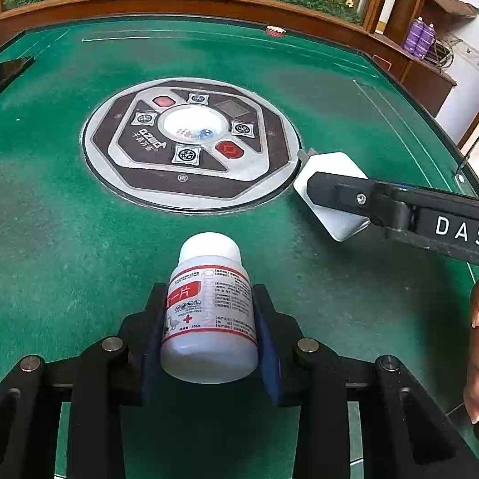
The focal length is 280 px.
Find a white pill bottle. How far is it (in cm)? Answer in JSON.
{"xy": [210, 310], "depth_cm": 9.0}
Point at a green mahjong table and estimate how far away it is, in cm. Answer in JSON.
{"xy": [31, 251], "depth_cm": 14.8}
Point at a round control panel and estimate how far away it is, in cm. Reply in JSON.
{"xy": [190, 142], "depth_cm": 21.9}
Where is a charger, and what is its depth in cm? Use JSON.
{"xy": [339, 163], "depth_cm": 16.1}
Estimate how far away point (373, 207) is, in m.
0.107
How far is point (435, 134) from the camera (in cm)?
33.2
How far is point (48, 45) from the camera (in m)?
0.360
